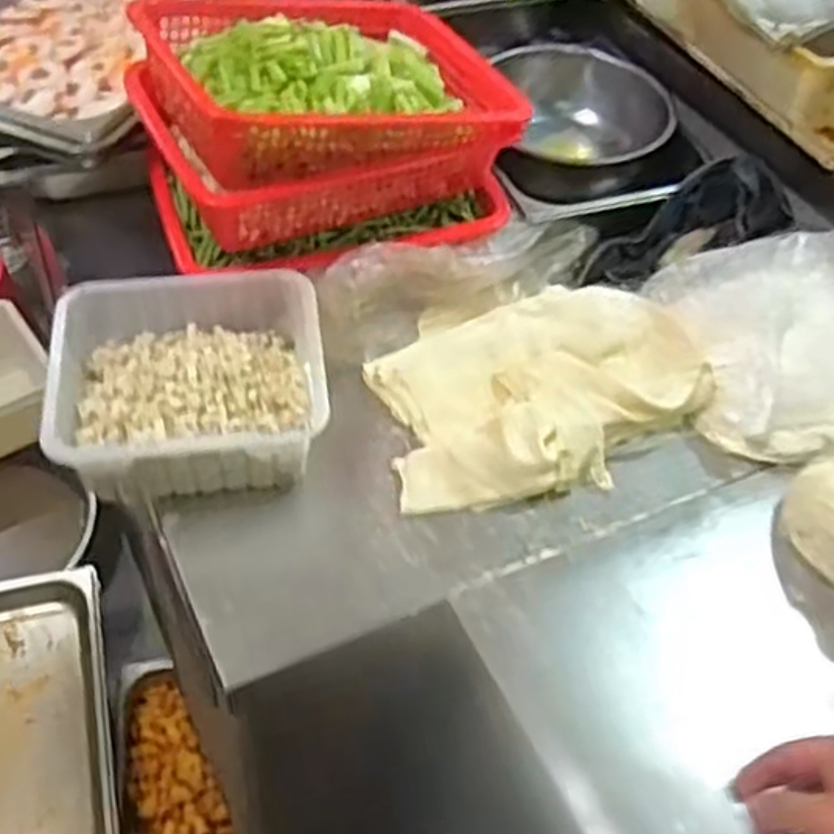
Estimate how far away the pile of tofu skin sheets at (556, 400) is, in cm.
97.3
